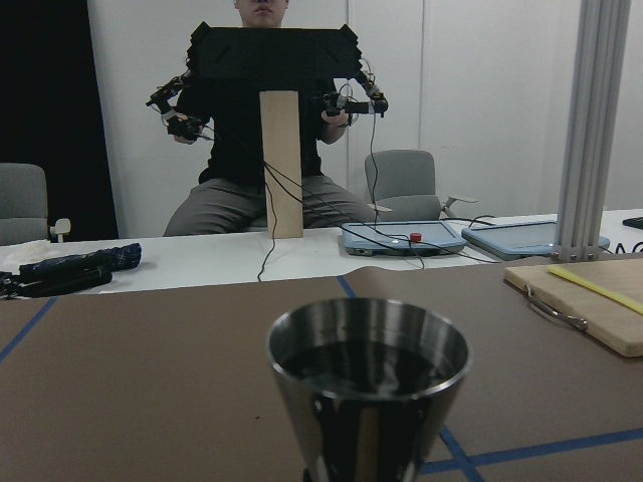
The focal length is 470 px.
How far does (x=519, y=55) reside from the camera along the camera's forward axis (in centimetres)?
266.9

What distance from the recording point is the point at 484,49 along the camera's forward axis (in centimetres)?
261.5

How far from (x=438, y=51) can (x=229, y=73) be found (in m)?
1.759

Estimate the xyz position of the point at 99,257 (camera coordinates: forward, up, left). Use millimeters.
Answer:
(982, -29, 467)

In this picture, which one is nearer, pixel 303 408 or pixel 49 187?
pixel 303 408

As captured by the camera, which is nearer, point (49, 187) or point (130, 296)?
point (130, 296)

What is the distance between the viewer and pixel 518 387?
0.430 meters

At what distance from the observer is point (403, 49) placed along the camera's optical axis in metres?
2.517

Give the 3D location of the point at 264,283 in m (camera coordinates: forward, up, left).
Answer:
(0.691, -0.059, 0.085)

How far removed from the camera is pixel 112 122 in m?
2.282

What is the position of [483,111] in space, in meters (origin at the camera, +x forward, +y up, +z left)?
(2.711, 0.765, -0.938)

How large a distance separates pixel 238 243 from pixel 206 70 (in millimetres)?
445

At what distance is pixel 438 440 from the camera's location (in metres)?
0.363

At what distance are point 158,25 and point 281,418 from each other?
2.305m

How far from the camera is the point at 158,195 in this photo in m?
2.422

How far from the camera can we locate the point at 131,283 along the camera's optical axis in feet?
3.215

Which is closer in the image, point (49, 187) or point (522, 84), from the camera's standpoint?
point (49, 187)

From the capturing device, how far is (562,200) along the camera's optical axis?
0.740 m

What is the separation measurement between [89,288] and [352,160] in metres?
1.875

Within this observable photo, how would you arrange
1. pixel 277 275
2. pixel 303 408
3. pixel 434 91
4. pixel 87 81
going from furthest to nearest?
pixel 434 91 > pixel 87 81 > pixel 277 275 > pixel 303 408

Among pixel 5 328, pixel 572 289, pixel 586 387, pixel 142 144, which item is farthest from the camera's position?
pixel 142 144

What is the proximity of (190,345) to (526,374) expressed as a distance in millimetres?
348

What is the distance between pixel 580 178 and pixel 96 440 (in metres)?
0.718
